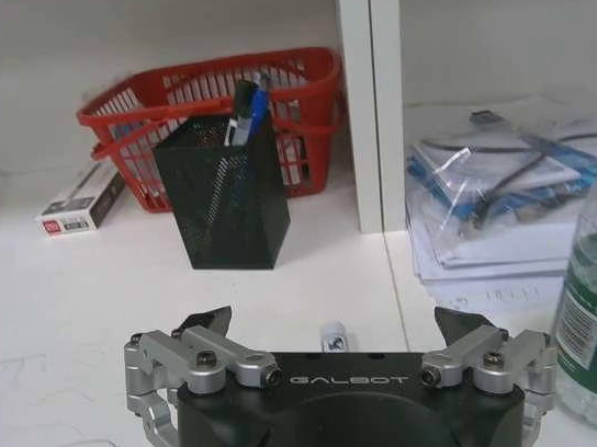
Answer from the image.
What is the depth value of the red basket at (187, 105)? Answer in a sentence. Along the camera's viewing axis, the red basket at (187, 105) is 366 millimeters out.
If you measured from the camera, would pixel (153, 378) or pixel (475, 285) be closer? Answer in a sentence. Comparing how far pixel (153, 378) and pixel (475, 285) are from the camera, the nearer is pixel (153, 378).
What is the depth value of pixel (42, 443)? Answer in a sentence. In camera coordinates, pixel (42, 443) has a depth of 249 millimeters.
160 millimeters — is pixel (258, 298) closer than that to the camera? no
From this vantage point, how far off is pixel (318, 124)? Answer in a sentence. In camera coordinates, pixel (318, 124) has a depth of 390 millimeters.
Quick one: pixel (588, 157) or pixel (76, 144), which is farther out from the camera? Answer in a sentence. Between pixel (76, 144) and pixel (588, 157), the object deeper in the scene is pixel (76, 144).
